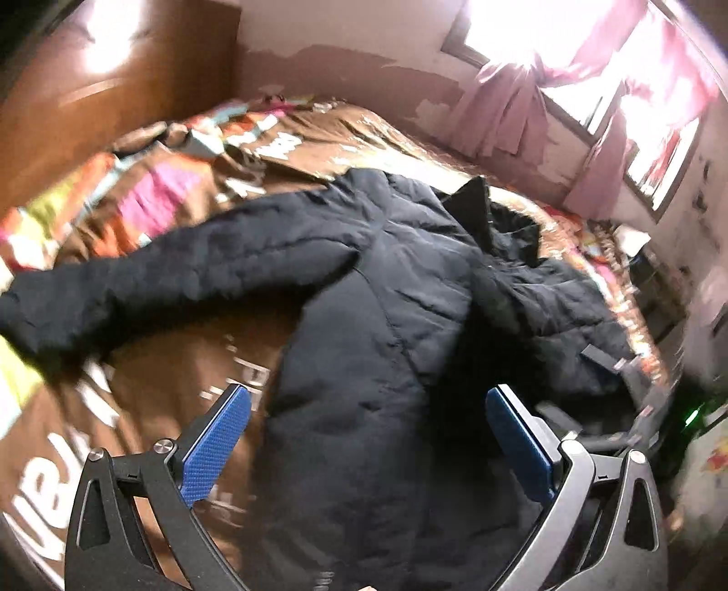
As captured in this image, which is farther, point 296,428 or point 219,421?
point 296,428

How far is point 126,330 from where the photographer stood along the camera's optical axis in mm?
166

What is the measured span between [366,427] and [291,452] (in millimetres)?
47

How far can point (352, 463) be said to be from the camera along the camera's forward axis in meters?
0.140

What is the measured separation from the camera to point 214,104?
2.570ft

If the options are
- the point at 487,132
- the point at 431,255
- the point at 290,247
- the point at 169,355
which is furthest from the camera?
the point at 487,132

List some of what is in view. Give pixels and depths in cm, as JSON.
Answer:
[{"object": "colourful quilt", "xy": [150, 191], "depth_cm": 29.1}, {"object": "brown cover", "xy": [150, 409], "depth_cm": 14.9}, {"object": "large black padded jacket", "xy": [387, 291], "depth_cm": 22.8}]

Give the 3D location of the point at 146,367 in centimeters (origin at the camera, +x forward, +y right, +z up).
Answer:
(16.4, -17.0, -4.7)

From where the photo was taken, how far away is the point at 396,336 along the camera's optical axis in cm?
20.5

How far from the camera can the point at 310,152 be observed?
1.675ft

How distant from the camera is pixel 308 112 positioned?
67.0cm

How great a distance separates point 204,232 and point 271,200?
3.58 inches

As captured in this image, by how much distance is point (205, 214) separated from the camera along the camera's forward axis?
0.335m

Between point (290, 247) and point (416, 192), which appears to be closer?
point (290, 247)

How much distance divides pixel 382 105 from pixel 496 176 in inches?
22.66

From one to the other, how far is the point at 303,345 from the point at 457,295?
0.167 metres

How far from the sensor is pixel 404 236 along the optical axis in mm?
290

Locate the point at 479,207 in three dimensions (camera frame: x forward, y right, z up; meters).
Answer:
(0.421, 0.193, 0.167)
